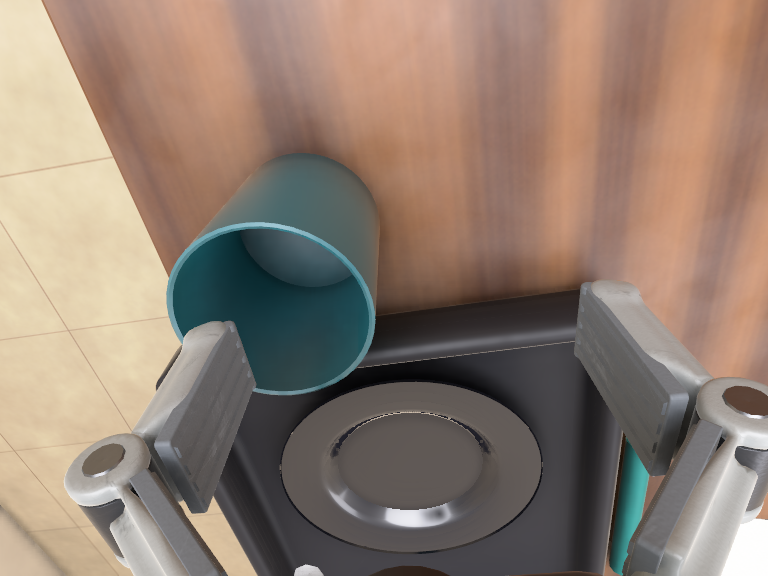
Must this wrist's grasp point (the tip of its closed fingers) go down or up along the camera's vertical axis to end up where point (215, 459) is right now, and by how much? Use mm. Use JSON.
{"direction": "down", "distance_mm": 28}

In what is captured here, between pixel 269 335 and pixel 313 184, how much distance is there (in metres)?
0.068

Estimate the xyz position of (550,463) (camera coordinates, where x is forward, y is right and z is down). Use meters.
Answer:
(0.300, 0.107, 0.113)

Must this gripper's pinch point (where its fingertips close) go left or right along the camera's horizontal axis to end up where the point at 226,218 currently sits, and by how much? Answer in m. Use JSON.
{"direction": "left", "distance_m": 0.057}

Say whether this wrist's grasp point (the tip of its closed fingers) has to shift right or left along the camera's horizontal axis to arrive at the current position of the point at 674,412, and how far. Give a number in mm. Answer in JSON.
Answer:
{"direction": "right", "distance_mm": 49}

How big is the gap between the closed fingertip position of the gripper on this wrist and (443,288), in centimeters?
11.2

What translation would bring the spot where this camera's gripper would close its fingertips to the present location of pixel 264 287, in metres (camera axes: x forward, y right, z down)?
(0.090, -0.065, -0.014)

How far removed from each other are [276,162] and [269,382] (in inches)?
3.64

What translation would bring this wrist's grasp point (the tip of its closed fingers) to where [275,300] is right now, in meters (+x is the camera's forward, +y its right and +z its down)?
(0.088, -0.059, -0.008)

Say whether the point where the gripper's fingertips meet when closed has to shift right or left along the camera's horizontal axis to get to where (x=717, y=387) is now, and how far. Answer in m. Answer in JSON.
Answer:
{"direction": "right", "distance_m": 0.056}

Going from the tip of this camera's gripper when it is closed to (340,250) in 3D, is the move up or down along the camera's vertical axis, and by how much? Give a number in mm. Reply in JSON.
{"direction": "up", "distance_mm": 25}

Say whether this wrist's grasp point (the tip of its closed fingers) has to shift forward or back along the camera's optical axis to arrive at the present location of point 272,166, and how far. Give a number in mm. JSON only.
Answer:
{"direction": "forward", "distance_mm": 60}

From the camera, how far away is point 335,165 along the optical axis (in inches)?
8.07

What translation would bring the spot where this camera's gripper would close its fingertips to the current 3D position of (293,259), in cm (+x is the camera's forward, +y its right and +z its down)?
(9.7, -5.2, -2.8)

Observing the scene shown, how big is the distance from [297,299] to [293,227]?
0.306ft

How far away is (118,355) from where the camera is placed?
1244 mm

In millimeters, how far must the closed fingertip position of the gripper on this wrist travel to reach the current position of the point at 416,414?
150

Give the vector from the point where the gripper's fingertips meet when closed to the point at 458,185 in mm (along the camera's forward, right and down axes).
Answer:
(80, 28, -61)

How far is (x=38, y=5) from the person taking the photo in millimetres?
836

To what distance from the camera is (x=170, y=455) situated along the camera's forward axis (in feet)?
0.317
